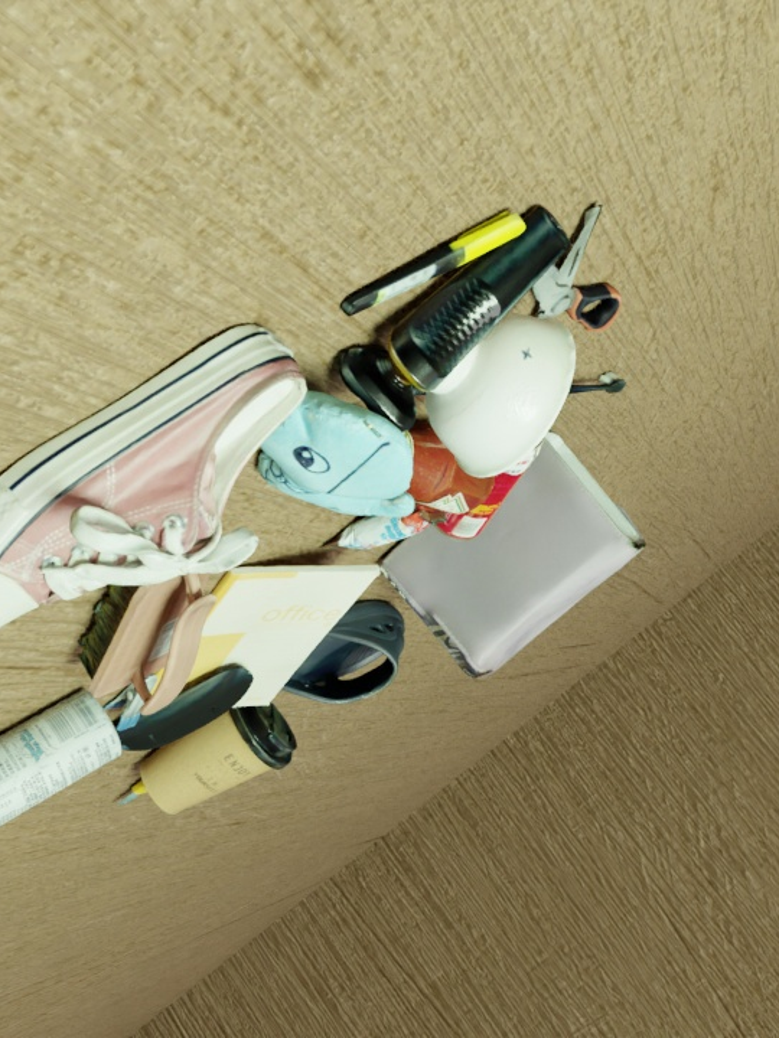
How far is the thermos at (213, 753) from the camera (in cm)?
125.3
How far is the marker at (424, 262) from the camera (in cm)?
77.1
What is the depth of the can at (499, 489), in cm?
110.2
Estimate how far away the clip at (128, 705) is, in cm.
107.2
